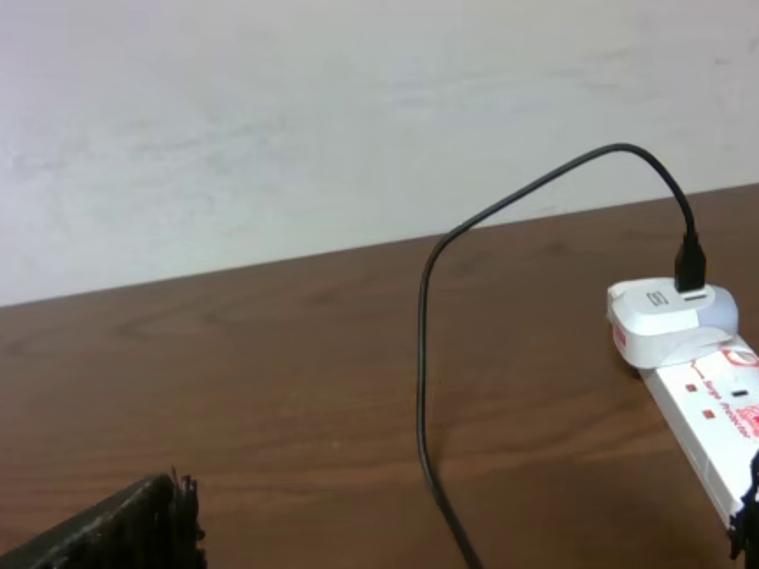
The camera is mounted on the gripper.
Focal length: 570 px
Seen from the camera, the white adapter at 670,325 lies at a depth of 34.1 cm.
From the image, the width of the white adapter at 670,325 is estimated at 7.4 cm.
